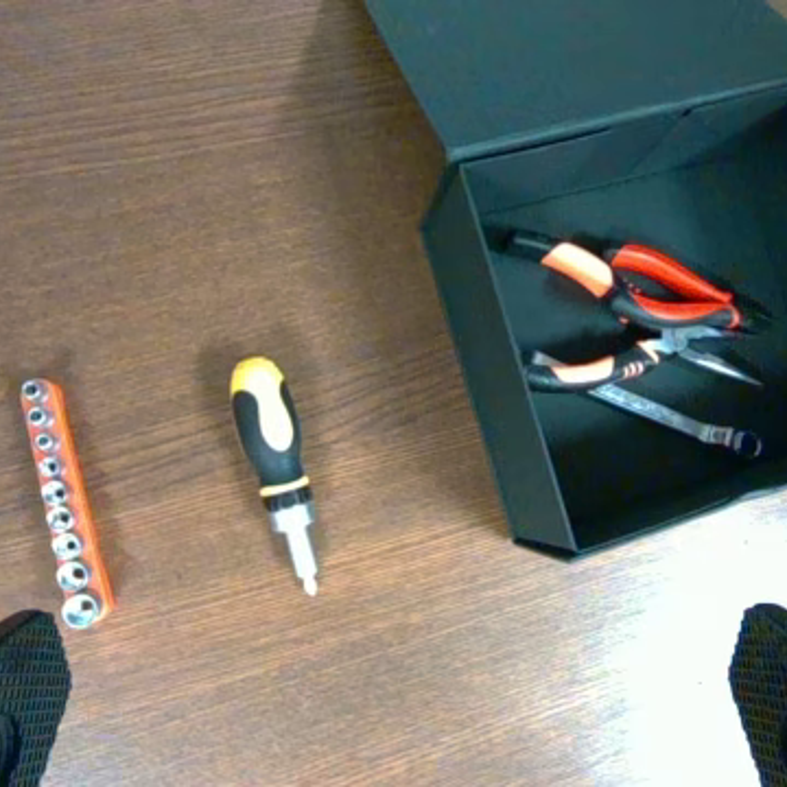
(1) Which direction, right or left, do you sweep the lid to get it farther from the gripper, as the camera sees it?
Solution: right
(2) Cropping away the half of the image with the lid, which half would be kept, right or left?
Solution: left
